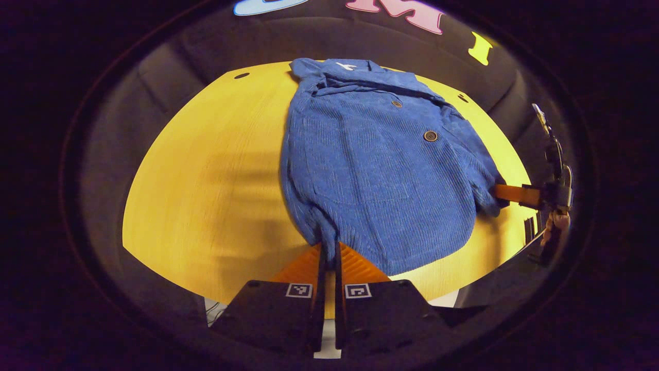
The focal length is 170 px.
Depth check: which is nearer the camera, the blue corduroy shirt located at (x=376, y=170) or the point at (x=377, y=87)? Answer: The blue corduroy shirt located at (x=376, y=170) is the nearer one.
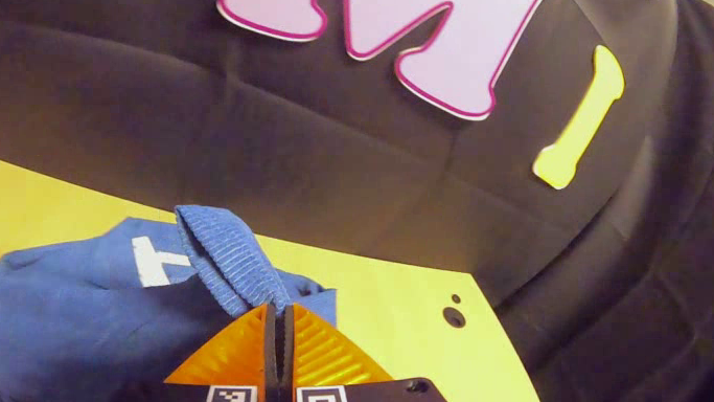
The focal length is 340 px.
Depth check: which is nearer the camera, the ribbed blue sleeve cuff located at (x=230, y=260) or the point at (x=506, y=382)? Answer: The ribbed blue sleeve cuff located at (x=230, y=260) is the nearer one.
